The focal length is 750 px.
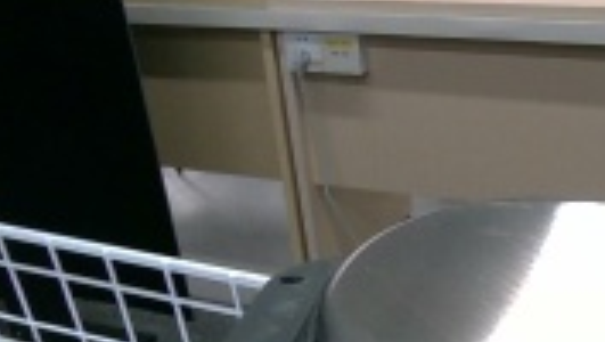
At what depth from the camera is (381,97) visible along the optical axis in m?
1.57

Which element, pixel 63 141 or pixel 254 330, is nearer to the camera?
pixel 254 330

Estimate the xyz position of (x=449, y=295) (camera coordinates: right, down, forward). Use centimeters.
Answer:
(1.5, 1.3, 7.5)

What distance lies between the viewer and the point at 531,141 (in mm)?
1429

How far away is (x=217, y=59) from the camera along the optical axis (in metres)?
1.75

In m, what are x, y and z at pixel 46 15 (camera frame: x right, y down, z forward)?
(-0.395, -0.241, 1.339)

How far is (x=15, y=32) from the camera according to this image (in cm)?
136.8

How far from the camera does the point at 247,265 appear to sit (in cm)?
206.9

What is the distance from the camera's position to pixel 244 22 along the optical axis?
164.1 cm

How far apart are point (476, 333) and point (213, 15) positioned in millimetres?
1654

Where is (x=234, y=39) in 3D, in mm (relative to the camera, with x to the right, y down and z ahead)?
(-133, -276, 1700)

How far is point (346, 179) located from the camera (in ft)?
5.59

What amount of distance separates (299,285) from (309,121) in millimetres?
1605

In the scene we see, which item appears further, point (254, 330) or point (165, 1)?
point (165, 1)

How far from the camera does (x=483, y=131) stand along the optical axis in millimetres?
1474

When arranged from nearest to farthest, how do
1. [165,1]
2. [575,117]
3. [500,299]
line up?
1. [500,299]
2. [575,117]
3. [165,1]

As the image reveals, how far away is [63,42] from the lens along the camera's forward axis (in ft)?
4.41

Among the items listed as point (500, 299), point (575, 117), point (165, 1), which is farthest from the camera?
point (165, 1)

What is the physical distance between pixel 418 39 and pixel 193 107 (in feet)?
2.00

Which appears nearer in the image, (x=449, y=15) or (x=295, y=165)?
(x=449, y=15)

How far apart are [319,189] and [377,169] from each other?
17.5 cm

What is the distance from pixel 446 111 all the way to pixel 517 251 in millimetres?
1448

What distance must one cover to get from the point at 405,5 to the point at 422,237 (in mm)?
1398
